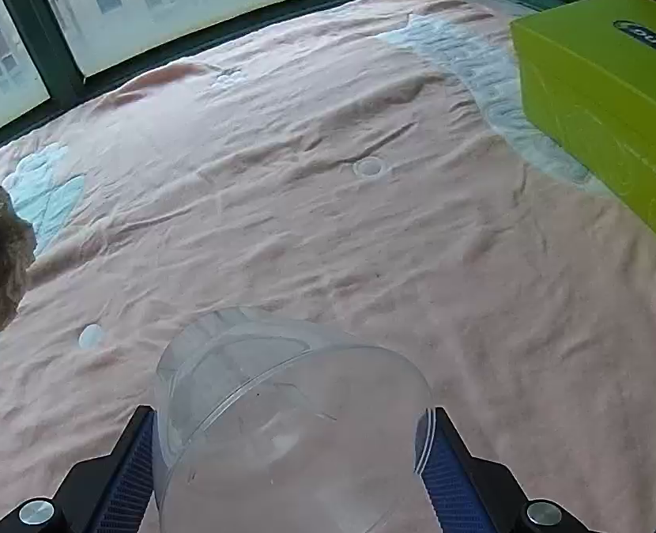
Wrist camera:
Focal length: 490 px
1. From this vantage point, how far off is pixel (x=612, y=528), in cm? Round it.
16 cm
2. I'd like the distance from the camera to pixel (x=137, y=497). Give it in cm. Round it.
9 cm
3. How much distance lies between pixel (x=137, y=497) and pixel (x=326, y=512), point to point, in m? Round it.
0.05 m
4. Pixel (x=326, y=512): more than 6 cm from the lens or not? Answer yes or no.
Yes
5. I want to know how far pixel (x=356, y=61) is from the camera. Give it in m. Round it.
0.50 m
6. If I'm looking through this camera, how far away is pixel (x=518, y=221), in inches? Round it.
11 in
